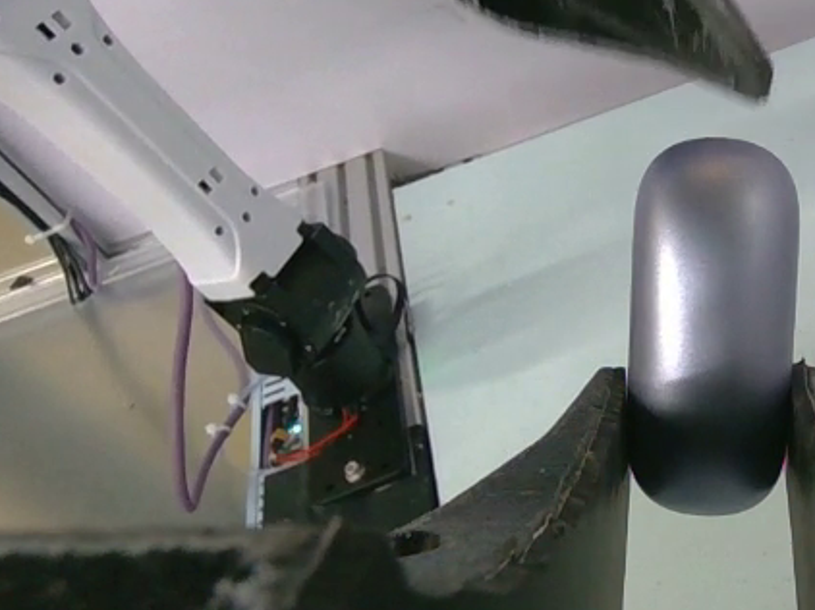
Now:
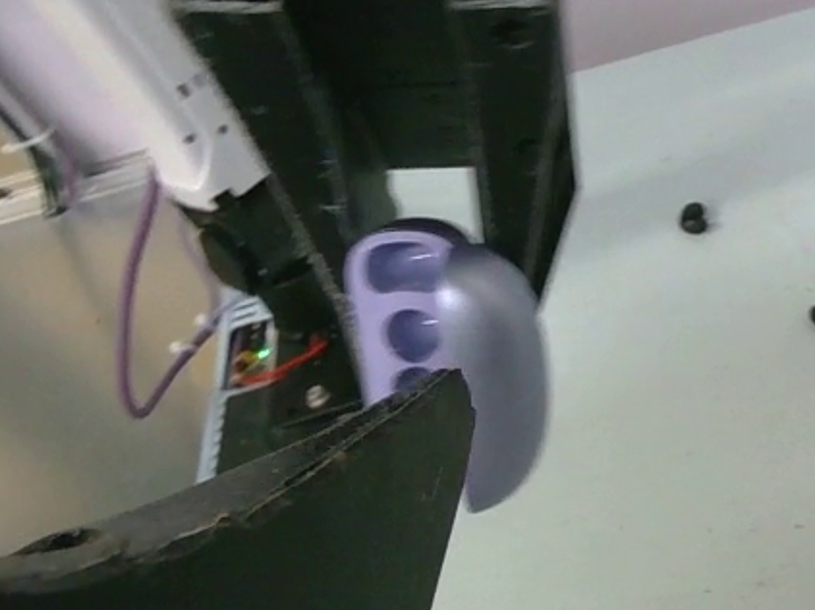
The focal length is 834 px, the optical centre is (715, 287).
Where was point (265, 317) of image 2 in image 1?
[293, 393]
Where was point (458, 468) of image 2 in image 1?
on the gripper
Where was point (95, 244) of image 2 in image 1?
[120, 326]
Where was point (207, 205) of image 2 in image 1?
[246, 292]
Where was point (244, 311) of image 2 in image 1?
[272, 388]
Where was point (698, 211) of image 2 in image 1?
hidden
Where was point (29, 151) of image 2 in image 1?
[51, 239]
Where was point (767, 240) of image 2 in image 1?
hidden
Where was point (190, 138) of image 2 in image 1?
[219, 229]
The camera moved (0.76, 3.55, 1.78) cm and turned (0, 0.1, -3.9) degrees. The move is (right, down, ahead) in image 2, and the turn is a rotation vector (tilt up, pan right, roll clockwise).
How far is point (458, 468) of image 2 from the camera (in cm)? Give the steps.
Match in image 1: it moves with the camera, so can't triangulate
Depth by eye ~ 14.0 cm
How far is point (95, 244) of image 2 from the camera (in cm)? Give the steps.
Match in image 1: (120, 326)
Lens distortion: too large to triangulate
Depth by eye ~ 72.0 cm
